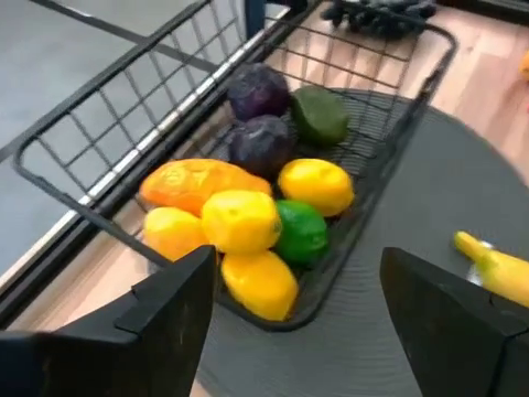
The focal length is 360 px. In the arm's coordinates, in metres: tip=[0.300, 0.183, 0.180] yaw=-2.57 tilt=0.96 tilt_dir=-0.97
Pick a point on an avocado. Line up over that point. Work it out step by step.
Avocado: pixel (321, 115)
Going straight down, the gripper lands at: (298, 375)
Offset right in the image ≈ 0.032 m
Offset up in the image ≈ 0.241 m
Image right, in the arm's axes = (cos(yaw), sin(yaw)) = (cos(-2.57), sin(-2.57)) = (-0.841, -0.541)
Image up, in the arm's axes = (-sin(yaw), cos(yaw)) = (0.541, -0.841)
Move = offset right × image right + offset up × image up = 0.032 × (-0.841, -0.541) + 0.241 × (0.541, -0.841) = (0.103, -0.220) m
New position = tip + move = (0.300, 0.183) + (0.103, -0.220) = (0.403, -0.037) m
Length of the move = √(0.103² + (-0.220)²) = 0.243 m
Lined up to begin with (within 0.02 m)? 0.243 ≥ 0.02, so no
